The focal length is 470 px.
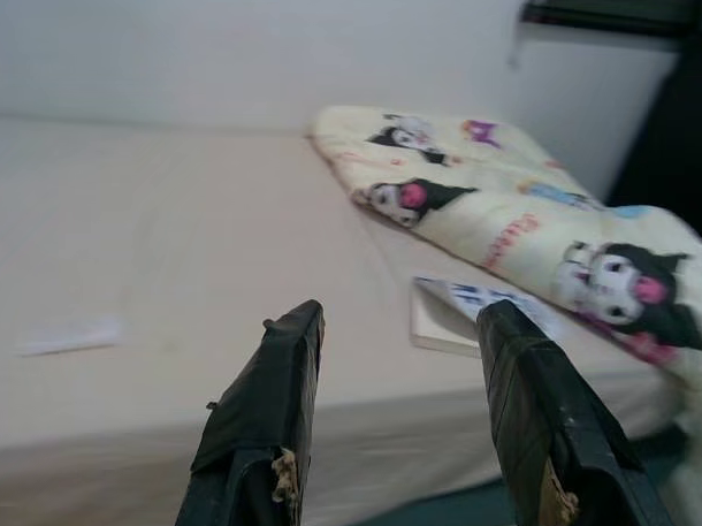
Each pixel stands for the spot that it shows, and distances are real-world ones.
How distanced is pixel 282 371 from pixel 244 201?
2.785 ft

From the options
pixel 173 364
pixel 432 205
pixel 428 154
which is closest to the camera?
pixel 173 364

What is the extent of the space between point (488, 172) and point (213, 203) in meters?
0.599

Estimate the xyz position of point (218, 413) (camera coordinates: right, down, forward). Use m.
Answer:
(-0.021, 0.024, 0.074)

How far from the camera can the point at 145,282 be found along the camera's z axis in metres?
0.667

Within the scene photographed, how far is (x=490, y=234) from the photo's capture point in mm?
778

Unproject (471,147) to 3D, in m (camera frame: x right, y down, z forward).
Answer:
(0.299, -0.286, 1.162)

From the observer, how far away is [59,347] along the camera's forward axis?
55.7cm

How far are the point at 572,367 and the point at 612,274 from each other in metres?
0.693

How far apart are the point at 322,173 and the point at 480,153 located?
39.8cm

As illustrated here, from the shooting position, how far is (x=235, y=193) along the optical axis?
0.911 m

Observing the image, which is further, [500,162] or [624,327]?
[500,162]

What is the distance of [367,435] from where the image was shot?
0.577m

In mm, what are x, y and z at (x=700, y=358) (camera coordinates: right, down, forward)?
(471, 129, 627)

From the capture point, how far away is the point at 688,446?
762 mm

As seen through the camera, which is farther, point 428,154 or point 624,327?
point 428,154

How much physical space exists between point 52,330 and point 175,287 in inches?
6.19

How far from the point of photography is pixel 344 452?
0.586 m

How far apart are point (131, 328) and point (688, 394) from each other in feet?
2.523

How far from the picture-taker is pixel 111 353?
55.8 centimetres

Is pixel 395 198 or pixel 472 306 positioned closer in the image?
pixel 472 306

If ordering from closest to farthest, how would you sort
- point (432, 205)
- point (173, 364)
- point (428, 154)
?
point (173, 364), point (432, 205), point (428, 154)

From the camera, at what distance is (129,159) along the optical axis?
38.21 inches
